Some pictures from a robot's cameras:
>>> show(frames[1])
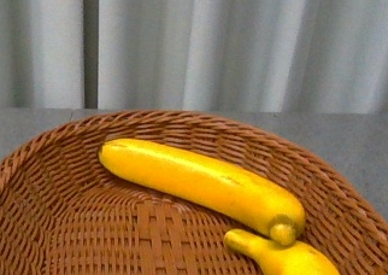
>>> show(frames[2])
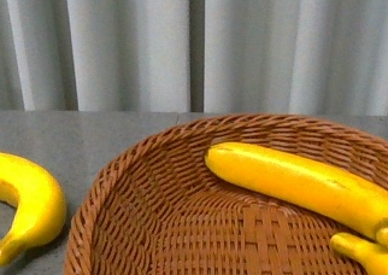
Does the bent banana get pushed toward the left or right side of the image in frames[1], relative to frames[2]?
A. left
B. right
A.
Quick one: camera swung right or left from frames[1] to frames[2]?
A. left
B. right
A.
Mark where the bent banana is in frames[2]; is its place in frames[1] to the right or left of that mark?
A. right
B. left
B.
